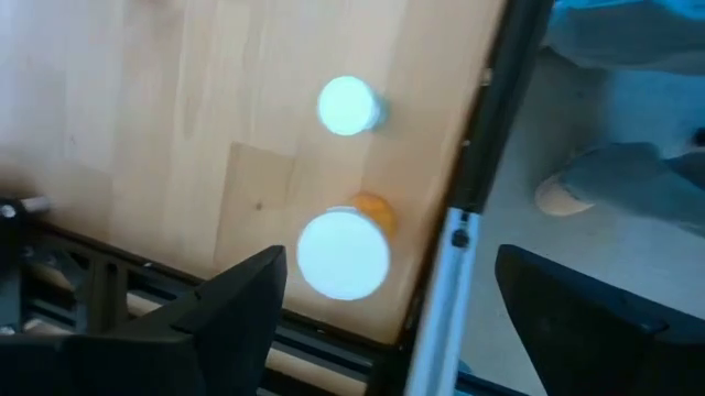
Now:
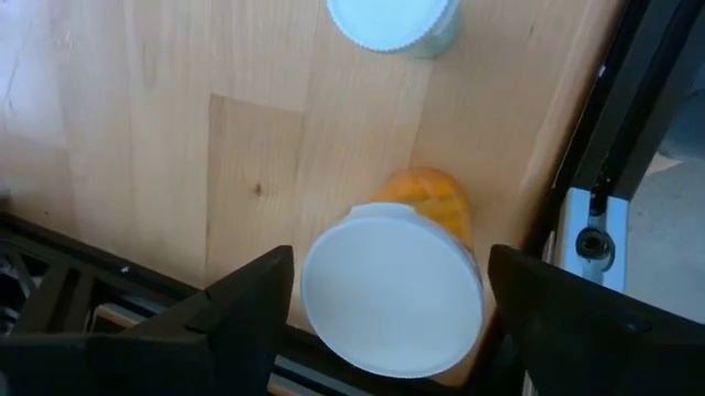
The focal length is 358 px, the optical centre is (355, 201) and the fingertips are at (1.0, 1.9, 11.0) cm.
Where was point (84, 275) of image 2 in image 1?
[119, 267]
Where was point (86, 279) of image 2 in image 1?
[122, 270]
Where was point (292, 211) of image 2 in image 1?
[283, 221]
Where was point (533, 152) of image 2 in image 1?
[430, 186]
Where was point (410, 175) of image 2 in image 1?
[359, 197]
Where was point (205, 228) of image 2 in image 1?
[216, 233]
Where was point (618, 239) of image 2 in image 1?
[473, 236]
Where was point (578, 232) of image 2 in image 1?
[452, 232]
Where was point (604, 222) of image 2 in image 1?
[466, 227]
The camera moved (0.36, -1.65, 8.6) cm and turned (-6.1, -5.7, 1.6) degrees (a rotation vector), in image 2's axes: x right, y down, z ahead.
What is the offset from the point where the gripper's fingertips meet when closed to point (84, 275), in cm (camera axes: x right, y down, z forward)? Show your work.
In image 1: (119, 267)
Lens distortion: small
Without the rotation = (119, 267) rotated by (6.1, 5.7, -1.6) degrees = (171, 231)
Disparity in x = 171 - 84 = 87 px
Pixels from centre = 171 - 355 = -184 px
Depth = (focal length · move right - pixels from centre · move ahead) / disparity = (358 · 0.36 - (-184) · 8.6) / 87 = (128.88 - (-1582.4)) / 87 = 1711.28 / 87 = 19.7 cm
Right of the camera ≈ -15.2 cm
Down from the camera ≈ 4.1 cm
Offset = (right, down, depth) - fingertips = (-15.2, 4.1, 19.7) - (1.0, 1.9, 11.0) = (-16.2, 2.2, 8.7) cm
Is that point where the fingertips would close? no
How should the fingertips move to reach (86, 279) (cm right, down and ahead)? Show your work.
In image 1: (122, 270)
Lens distortion: small
Without the rotation = (122, 270) rotated by (6.1, 5.7, -1.6) degrees = (174, 234)
Disparity in x = 174 - 86 = 88 px
Pixels from centre = 174 - 355 = -181 px
Depth = (focal length · move right - pixels from centre · move ahead) / disparity = (358 · 0.36 - (-181) · 8.6) / 88 = (128.88 - (-1556.6)) / 88 = 1685.48 / 88 = 19.2 cm
Right of the camera ≈ -14.7 cm
Down from the camera ≈ 4.3 cm
Offset = (right, down, depth) - fingertips = (-14.7, 4.3, 19.2) - (1.0, 1.9, 11.0) = (-15.7, 2.4, 8.2) cm
Is that point where the fingertips would close? no
